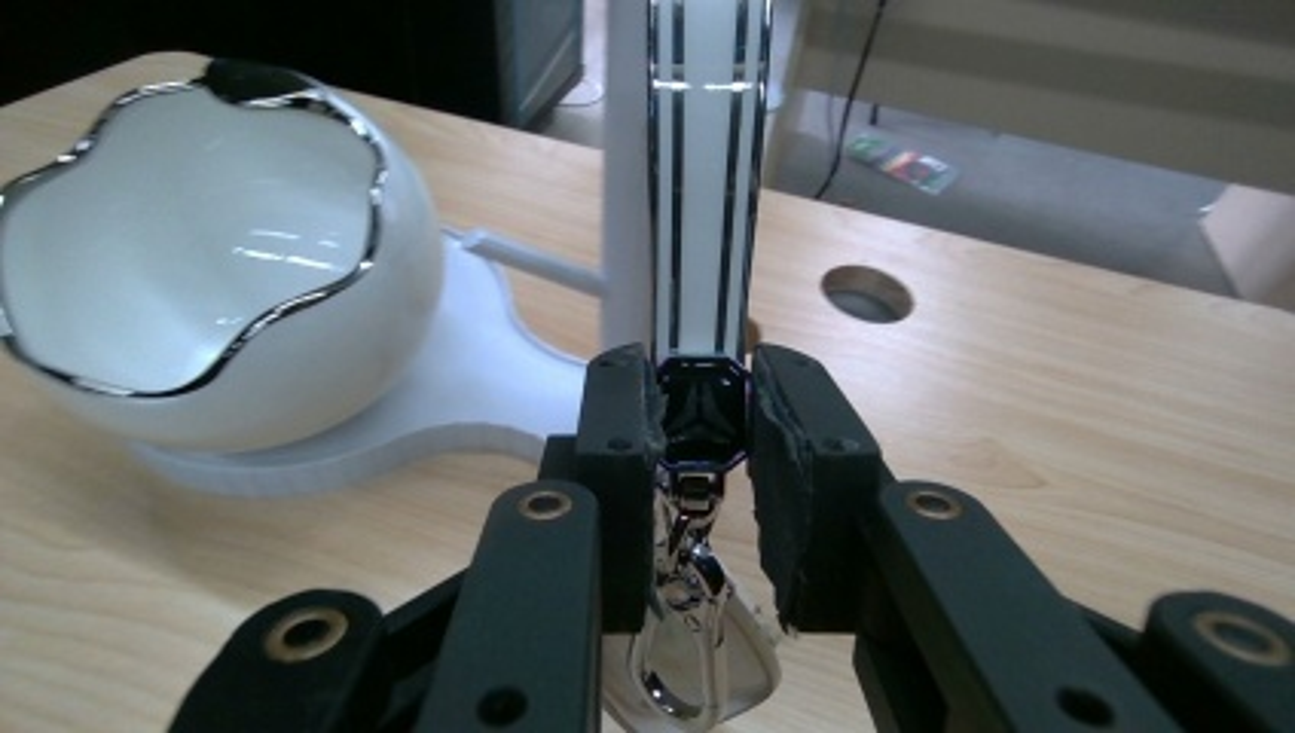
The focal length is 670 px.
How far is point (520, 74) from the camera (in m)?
1.582
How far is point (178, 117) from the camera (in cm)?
23.3
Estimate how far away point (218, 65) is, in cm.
21.1
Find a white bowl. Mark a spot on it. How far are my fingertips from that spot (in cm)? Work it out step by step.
Where the fingertips would meet: pixel (698, 404), depth: about 11.2 cm
White bowl: pixel (221, 267), depth: about 25.9 cm
Forward = object depth - fingertip depth = 25.9 - 11.2 = 14.7 cm
Right of the fingertips: about -17.6 cm
Down from the fingertips: about -4.5 cm
Distance = sqrt(forward^2 + right^2 + down^2) = sqrt(14.7^2 + (-17.6)^2 + (-4.5)^2) = 23.4 cm
